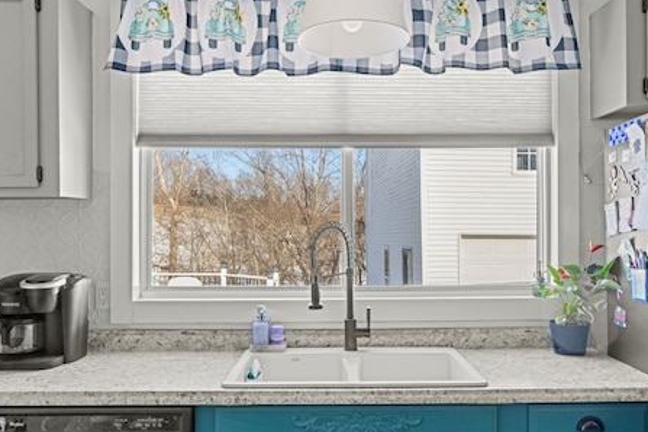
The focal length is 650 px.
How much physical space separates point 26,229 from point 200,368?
0.96 meters

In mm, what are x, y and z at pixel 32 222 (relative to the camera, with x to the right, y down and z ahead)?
(-1140, 27, 2611)

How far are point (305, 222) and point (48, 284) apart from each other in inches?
38.8

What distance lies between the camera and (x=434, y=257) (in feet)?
8.85

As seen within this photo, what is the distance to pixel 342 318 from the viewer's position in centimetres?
260

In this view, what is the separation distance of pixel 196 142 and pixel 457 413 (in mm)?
1442

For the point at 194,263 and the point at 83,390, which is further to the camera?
the point at 194,263

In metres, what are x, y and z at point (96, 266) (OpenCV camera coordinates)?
(-0.89, 0.20, 2.60)

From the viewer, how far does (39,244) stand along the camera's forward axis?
8.56 ft

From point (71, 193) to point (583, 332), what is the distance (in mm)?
1947

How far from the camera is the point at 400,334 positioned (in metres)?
2.55

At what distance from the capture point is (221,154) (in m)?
2.71

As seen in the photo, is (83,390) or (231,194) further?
(231,194)

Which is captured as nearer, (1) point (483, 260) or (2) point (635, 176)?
(2) point (635, 176)

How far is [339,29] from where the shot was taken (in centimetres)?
182

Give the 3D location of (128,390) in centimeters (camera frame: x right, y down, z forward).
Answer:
(-58, 52, 194)

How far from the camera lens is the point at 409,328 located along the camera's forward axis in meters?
2.55

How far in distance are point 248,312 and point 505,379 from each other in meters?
1.03

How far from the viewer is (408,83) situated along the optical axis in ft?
8.58

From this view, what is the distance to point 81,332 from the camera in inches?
95.3

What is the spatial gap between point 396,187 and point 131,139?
1.08 m
